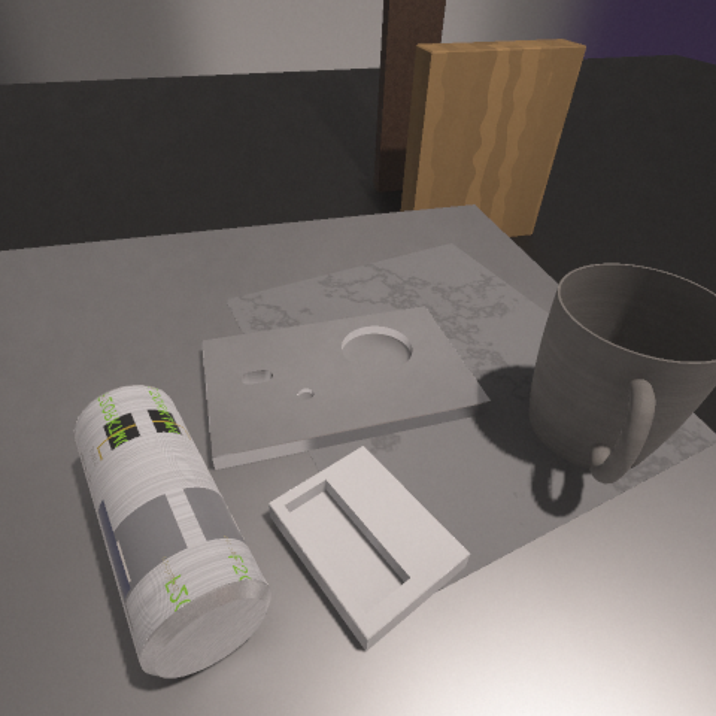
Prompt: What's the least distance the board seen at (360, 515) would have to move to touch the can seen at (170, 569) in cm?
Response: 2.2

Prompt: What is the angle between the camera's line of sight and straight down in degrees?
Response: 49

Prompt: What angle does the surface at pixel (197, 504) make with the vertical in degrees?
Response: 58

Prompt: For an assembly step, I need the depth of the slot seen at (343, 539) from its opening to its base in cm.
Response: 0.9

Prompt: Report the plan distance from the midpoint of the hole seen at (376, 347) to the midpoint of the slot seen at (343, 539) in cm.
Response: 14.9

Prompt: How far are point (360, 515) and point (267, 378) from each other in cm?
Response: 12.5

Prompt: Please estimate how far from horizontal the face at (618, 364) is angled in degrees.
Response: 89

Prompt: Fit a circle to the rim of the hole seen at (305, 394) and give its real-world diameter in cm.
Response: 1.0

